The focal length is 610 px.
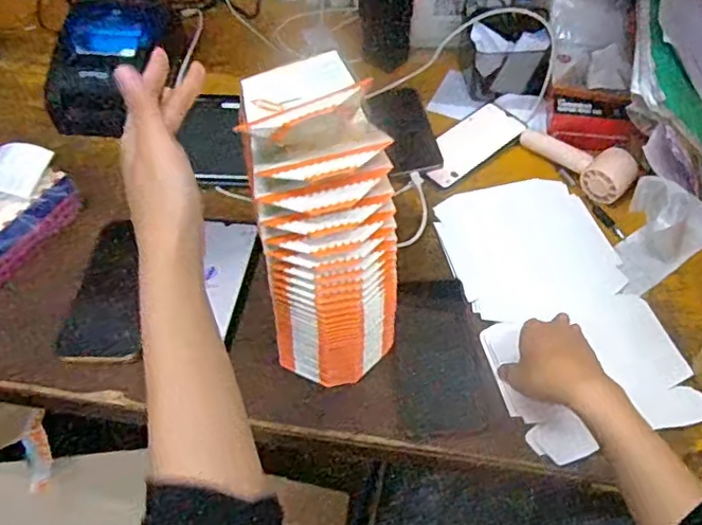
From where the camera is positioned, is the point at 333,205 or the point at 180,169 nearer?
the point at 180,169

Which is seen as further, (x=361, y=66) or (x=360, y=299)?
(x=361, y=66)

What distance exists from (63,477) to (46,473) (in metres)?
0.041

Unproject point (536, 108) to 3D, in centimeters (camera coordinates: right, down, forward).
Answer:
(25.2, -20.9, 80.1)

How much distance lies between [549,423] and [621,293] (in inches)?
6.97

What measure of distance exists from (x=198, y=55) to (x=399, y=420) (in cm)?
59.4

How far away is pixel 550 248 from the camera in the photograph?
68.6 centimetres

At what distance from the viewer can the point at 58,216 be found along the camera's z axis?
689mm

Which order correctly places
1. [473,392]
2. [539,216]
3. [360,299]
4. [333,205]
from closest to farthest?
[333,205] < [360,299] < [473,392] < [539,216]

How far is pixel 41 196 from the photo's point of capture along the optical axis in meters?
0.682

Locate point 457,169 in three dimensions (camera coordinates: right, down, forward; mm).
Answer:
(134, -115, 751)

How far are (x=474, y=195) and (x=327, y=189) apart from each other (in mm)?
326

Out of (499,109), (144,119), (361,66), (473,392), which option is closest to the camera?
(144,119)

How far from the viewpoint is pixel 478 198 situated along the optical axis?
2.401 feet

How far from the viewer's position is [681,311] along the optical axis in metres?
0.616

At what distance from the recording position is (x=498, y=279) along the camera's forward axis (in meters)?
0.665

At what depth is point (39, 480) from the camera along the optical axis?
945mm

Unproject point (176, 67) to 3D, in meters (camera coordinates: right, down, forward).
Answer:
(-0.237, -0.268, 0.858)

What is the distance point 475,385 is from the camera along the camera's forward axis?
0.585 meters

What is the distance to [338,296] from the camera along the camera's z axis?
1.672 ft

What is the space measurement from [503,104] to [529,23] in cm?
11.0

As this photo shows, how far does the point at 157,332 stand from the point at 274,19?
30.01 inches

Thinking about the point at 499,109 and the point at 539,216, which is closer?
the point at 539,216
